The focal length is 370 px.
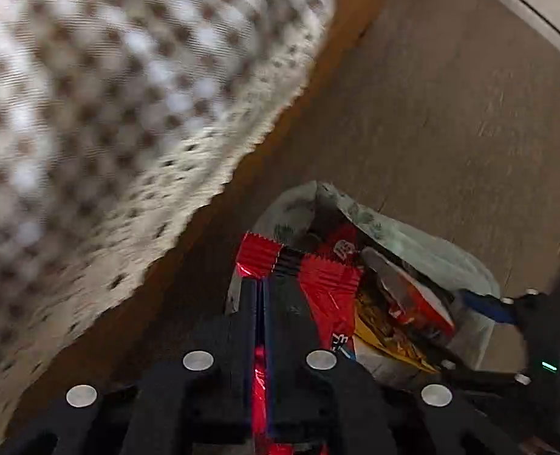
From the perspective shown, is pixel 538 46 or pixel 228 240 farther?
pixel 538 46

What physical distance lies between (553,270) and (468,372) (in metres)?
0.557

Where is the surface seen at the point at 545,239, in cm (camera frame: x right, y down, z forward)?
(54.1, 3.6, 62.2)

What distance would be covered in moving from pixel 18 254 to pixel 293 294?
0.094 meters

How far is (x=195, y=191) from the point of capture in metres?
0.162

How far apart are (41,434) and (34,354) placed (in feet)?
0.344

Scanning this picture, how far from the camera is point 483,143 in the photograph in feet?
2.132

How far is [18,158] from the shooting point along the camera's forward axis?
0.311 ft

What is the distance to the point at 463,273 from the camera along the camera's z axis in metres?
0.352

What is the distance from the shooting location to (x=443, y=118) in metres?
0.650

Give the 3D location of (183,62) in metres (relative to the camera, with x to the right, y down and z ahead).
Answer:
(-0.034, -0.059, 0.122)

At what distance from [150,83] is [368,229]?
0.869 ft

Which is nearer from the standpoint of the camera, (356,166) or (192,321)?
(192,321)

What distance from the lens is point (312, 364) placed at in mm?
80

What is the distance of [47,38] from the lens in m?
0.092

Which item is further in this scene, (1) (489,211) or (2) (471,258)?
(1) (489,211)

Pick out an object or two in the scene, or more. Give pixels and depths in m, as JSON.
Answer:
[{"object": "checked bedspread", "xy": [19, 60], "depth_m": 0.089}, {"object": "pale printed trash bag", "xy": [438, 248], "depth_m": 0.354}, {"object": "red snack wrapper", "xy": [325, 303], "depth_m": 0.144}]

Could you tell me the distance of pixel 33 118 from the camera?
9.4cm
